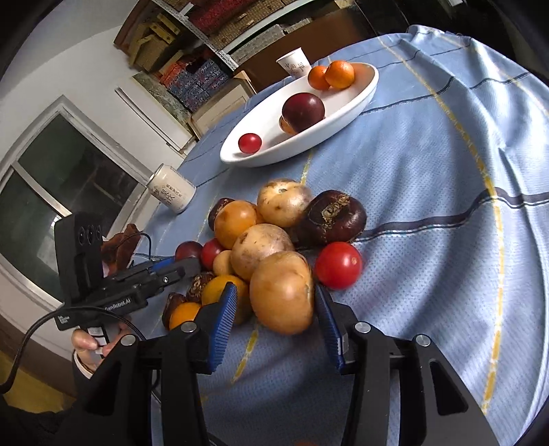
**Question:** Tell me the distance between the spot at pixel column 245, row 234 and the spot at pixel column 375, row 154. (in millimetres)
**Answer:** Around 127 mm.

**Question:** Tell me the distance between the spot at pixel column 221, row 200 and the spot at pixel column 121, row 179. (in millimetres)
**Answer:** Around 1475 mm.

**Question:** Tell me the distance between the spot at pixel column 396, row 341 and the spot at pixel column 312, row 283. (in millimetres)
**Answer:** Around 56 mm.

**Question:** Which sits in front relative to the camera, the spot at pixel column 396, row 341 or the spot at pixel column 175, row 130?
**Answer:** It's the spot at pixel column 396, row 341.

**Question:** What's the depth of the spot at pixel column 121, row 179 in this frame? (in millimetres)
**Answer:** That's 1198 mm.

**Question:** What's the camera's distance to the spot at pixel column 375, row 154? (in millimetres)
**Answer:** The spot at pixel column 375, row 154 sits about 157 mm away.

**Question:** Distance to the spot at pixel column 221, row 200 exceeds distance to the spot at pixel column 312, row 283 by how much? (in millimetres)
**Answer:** The gap is 126 mm.

